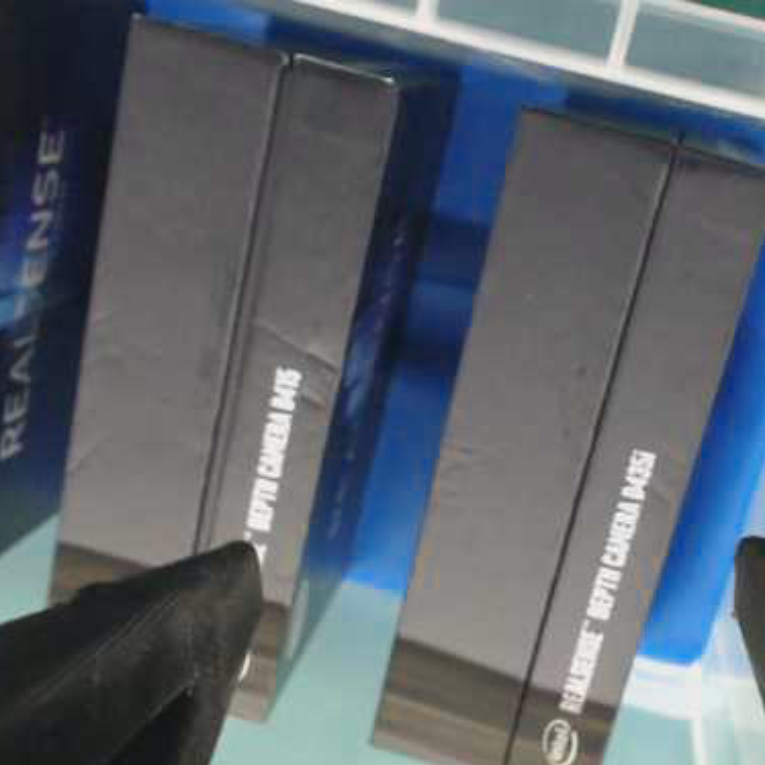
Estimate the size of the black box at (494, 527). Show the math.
Actual size ≈ 14.2 cm
Edges: (434, 759), (599, 127)
Size in pixels = √((599 - 434)² + (759 - 127)²) = 653 px
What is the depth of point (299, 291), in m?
0.275
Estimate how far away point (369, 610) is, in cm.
38.4
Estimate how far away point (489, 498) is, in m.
0.281
